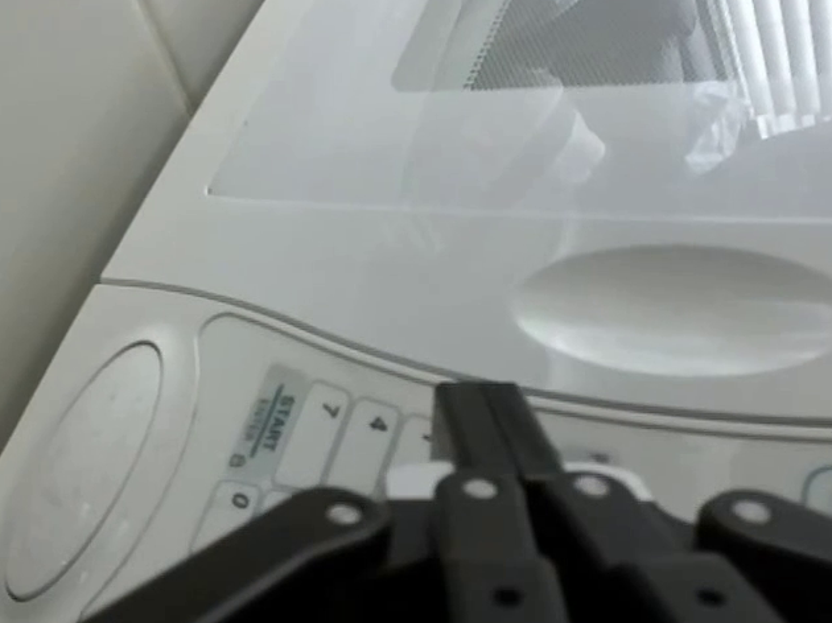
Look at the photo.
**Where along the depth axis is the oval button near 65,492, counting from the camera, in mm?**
Roughly 214 mm from the viewpoint.

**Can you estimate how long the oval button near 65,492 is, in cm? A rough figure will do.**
I'd guess 6 cm.

